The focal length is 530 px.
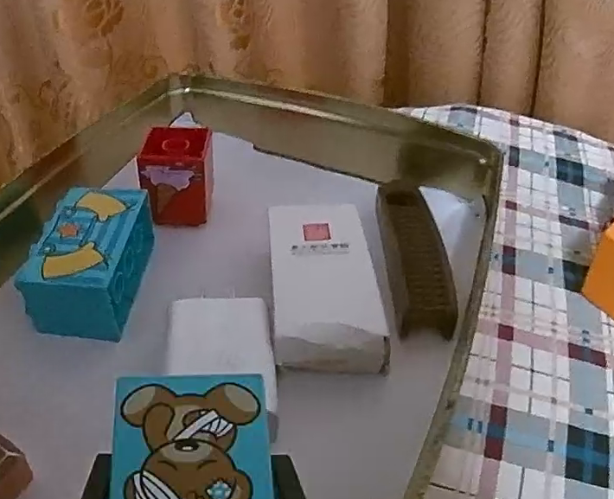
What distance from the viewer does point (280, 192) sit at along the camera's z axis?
285mm

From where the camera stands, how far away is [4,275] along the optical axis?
21.4cm

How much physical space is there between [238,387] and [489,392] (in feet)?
0.43

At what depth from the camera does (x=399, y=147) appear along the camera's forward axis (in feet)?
0.93

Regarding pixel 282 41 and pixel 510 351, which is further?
pixel 282 41

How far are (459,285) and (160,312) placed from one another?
13.1cm

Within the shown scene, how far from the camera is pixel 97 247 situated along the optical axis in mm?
195

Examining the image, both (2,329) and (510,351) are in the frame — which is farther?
(510,351)

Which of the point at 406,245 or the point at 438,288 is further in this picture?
the point at 406,245

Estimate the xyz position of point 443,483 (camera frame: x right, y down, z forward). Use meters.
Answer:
(0.051, 0.079, 0.171)

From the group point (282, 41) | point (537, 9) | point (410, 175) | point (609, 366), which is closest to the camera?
point (609, 366)

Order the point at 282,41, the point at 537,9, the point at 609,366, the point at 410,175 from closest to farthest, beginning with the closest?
1. the point at 609,366
2. the point at 410,175
3. the point at 537,9
4. the point at 282,41

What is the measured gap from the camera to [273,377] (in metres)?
0.17

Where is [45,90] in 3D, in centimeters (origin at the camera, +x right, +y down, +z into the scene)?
(-32.8, -22.1, 61.7)

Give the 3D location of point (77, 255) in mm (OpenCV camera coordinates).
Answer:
(-87, 1, 191)

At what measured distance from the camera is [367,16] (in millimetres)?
425

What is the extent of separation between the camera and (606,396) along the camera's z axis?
0.655 feet

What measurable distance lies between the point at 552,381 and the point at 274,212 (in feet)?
0.46

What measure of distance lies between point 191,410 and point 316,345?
0.269 ft

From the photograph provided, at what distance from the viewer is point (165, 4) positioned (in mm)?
545

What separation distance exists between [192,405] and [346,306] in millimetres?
94

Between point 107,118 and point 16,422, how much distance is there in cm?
16.4

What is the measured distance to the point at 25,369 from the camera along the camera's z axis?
18.2cm
